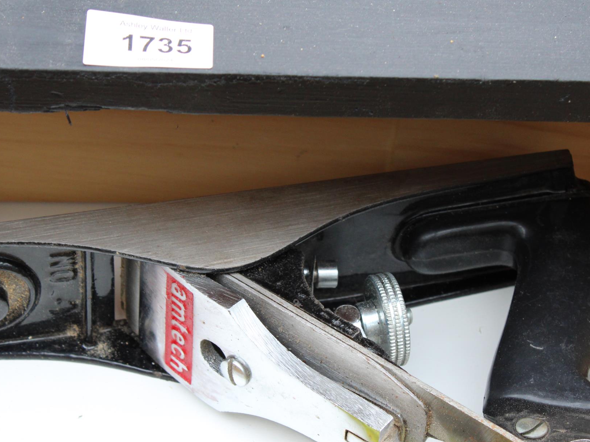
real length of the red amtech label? Estimated 34 mm.
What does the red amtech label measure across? About 9 mm.
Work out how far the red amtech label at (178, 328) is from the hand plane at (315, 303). I'd say 47 mm.
